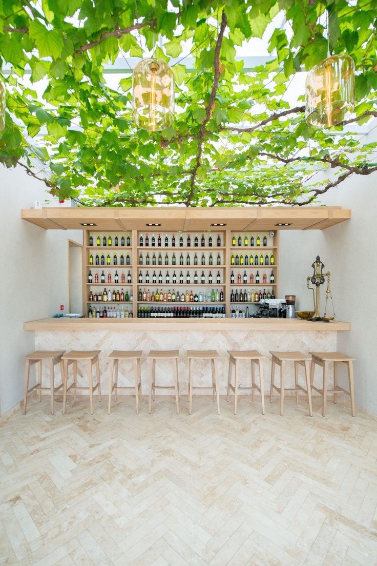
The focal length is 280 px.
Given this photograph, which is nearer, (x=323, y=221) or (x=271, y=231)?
(x=323, y=221)

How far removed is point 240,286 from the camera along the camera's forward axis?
15.4 feet

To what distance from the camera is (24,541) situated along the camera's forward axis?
1.39 m

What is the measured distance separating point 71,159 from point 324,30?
2246 mm

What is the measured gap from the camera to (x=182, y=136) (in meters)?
2.13

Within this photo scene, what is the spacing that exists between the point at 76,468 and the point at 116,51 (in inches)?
96.3

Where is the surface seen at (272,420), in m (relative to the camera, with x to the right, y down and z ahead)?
(0.81, 1.32, 2.68)

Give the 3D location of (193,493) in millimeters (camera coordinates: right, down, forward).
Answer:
(33, 1281, 1695)

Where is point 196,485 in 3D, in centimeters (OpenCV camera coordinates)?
(5, 128, 177)

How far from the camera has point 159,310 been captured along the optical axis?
4.67 m

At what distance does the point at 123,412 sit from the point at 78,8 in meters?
2.92

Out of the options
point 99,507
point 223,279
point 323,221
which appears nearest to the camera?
point 99,507

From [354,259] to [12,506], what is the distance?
3626mm

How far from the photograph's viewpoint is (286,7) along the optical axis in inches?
36.9

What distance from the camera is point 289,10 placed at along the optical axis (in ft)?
3.33

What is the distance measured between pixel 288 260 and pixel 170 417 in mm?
3236

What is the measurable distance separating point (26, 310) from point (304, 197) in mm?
4380

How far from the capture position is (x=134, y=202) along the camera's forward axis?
417cm

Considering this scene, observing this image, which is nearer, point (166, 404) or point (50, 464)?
point (50, 464)

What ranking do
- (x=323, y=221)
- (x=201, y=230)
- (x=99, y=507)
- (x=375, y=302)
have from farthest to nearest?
(x=201, y=230), (x=323, y=221), (x=375, y=302), (x=99, y=507)

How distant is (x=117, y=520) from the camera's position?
4.95ft

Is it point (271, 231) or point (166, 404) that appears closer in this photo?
point (166, 404)

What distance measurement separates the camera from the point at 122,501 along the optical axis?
164cm
